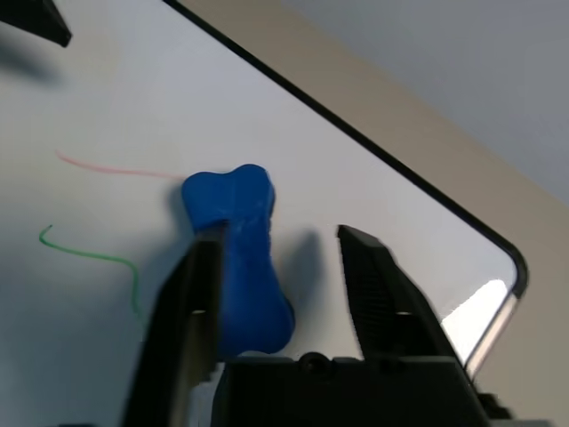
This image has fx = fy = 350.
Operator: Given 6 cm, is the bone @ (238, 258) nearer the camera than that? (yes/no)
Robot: No.
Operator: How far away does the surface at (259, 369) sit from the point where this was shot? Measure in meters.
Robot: 0.063 m.
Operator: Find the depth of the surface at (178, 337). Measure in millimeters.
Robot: 75 mm.
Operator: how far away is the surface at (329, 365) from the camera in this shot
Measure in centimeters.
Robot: 6.4 cm.
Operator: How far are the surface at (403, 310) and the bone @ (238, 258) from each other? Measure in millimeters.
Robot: 70 mm.
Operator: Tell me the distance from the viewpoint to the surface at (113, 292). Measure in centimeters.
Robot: 16.0 cm.
